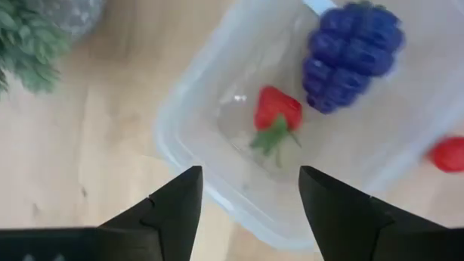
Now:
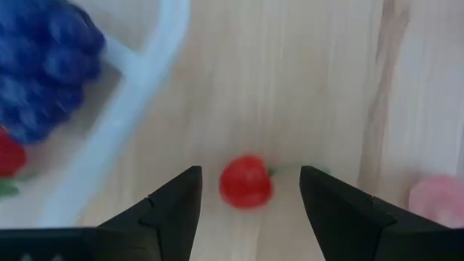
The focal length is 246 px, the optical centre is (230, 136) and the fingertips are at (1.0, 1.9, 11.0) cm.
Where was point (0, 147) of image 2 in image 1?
[290, 106]
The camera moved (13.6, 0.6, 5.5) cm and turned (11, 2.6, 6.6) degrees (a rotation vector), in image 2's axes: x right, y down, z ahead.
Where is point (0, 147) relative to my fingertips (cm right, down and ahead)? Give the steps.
Same point in image 1: (290, 106)
Lens distortion: small
Without the rotation = (290, 106) rotated by (-11, -2.6, -6.6) degrees = (277, 147)
Parallax in x = 277 − 0 = 277 px
Pixels from centre = 277 − 230 = 47 px
Depth = (focal length × move right − pixels from centre × move ahead) / parallax = (246 × 13.6 − 47 × 5.5) / 277 = (3345.6 − 258.5) / 277 = 3087.1 / 277 = 11.1 cm
Right of the camera ≈ -10.6 cm
Down from the camera ≈ 0.5 cm
Offset = (right, down, depth) − fingertips = (-10.6, 0.5, 11.1) − (1.0, 1.9, 11.0) = (-11.6, -1.4, 0.1) cm
Between the fingers? no
